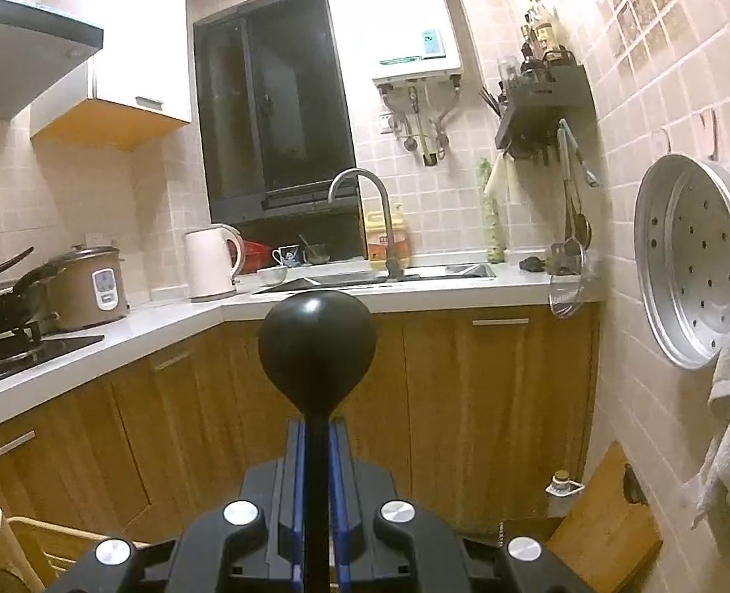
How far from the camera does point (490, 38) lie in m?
1.21

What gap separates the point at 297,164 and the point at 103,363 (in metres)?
1.23

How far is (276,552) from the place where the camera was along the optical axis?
0.219ft

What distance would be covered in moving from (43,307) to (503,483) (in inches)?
58.38

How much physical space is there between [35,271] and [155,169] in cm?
99.8

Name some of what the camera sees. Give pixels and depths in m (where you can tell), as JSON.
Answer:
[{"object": "black ladle", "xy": [317, 349], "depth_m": 0.122}, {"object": "cutting board", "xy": [605, 535], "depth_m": 0.612}, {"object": "steamer tray", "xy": [691, 256]}]

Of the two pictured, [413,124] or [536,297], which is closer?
[536,297]

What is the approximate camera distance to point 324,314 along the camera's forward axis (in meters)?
0.13

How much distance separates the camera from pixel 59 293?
3.203ft

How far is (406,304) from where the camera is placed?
40.04 inches

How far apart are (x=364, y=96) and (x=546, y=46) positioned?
87.1cm

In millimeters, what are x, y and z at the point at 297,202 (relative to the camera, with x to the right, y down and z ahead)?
(-279, -402, 1692)

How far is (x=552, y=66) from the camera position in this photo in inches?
29.76

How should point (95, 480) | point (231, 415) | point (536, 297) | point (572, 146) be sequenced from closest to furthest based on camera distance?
1. point (95, 480)
2. point (572, 146)
3. point (536, 297)
4. point (231, 415)

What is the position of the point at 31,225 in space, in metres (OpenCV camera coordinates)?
(-1.083, -0.272, 1.008)

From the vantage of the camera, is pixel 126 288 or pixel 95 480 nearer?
pixel 95 480

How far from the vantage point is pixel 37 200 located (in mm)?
1028

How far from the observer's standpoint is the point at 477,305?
980 millimetres
